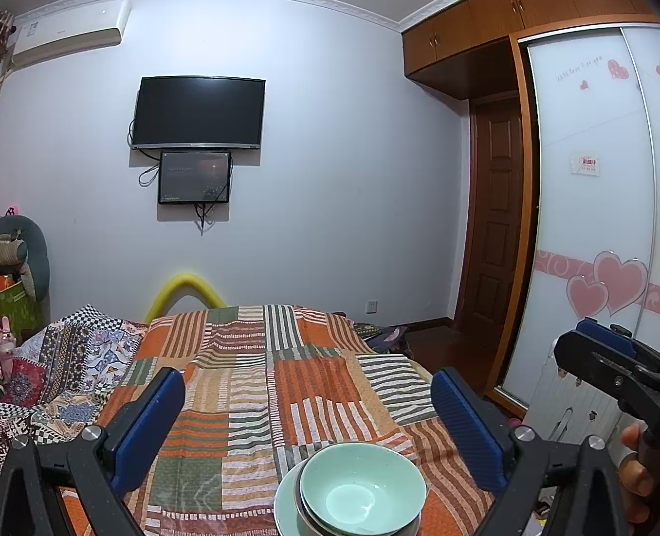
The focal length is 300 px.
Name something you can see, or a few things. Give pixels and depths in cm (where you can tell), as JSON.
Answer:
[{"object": "plush rabbit", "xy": [5, 344]}, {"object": "striped patchwork cloth", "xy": [260, 388], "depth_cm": 56.5}, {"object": "TV", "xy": [199, 113], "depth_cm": 138.1}, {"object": "pale green bowl", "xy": [360, 489], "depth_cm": 30.6}]

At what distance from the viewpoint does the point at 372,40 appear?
1.780m

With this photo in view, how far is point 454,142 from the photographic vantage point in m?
2.276

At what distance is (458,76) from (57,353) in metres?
2.777

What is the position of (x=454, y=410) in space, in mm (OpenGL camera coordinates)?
(47, -51, -94)

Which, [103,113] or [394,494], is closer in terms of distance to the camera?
[394,494]

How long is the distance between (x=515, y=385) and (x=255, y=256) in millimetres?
1673

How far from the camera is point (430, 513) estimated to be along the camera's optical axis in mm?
294

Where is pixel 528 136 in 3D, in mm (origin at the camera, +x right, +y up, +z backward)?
(992, 659, -1135)

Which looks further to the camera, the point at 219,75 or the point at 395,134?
the point at 395,134

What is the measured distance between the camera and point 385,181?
2043mm

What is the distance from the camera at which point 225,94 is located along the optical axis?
1419 mm

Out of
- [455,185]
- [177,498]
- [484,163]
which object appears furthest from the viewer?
[455,185]

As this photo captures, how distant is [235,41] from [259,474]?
2088 mm

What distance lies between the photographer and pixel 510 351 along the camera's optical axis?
134.3 centimetres

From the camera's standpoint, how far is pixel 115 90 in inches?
46.22

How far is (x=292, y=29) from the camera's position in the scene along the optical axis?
1534 millimetres

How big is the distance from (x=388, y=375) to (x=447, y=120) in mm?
2358
